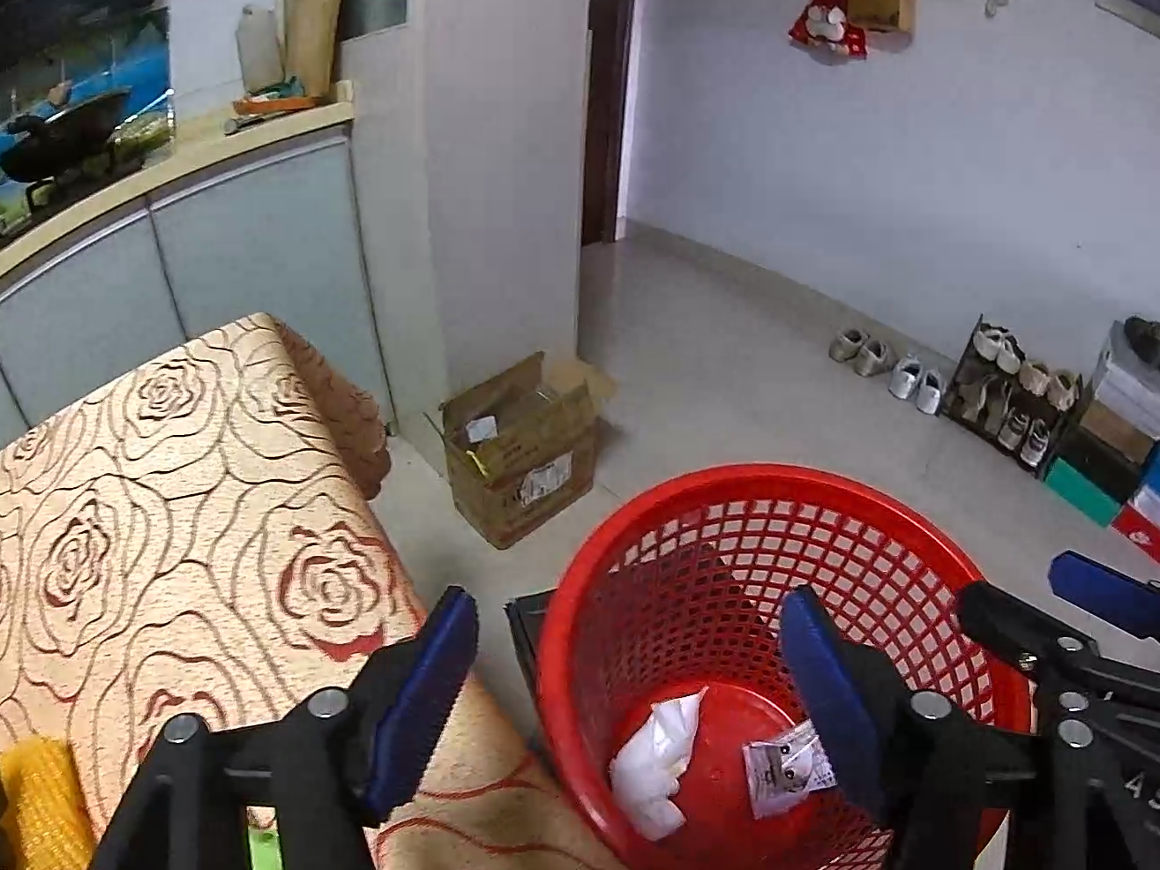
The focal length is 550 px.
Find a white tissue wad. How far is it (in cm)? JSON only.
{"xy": [647, 768], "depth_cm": 27.9}
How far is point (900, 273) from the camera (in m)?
1.569
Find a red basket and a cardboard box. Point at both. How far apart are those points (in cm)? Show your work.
Red basket: at (667, 605), depth ≈ 28.4 cm
Cardboard box: at (520, 438), depth ≈ 91.4 cm
Difference across the image ≈ 23.2 cm
Depth difference = 91.4 - 28.4 = 63.0 cm
Straight-line distance = √(difference across the image² + depth difference²) = √(23.2² + 63.0²) = 67.1 cm
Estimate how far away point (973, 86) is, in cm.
105.7
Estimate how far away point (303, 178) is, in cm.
72.9
